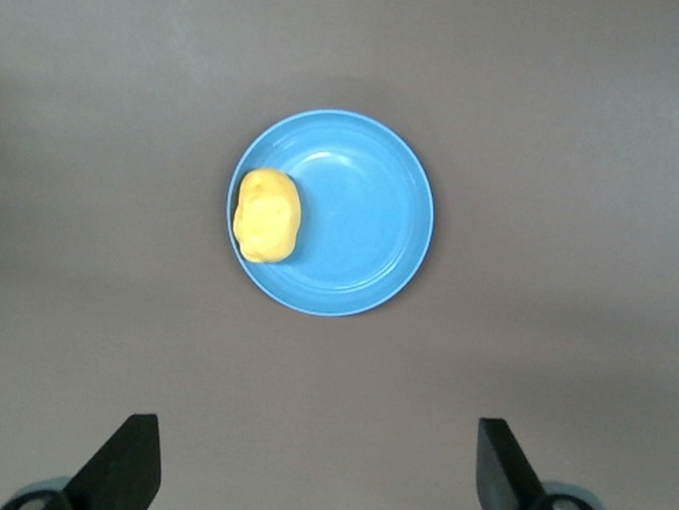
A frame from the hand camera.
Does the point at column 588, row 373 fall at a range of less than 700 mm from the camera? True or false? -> true
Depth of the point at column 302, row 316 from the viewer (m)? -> It's 0.565 m away.
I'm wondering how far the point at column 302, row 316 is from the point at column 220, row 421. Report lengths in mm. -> Around 149 mm.
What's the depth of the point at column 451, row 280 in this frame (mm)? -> Maybe 541 mm.
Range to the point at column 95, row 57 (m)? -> That's 0.542 m.
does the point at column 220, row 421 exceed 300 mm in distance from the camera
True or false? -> true
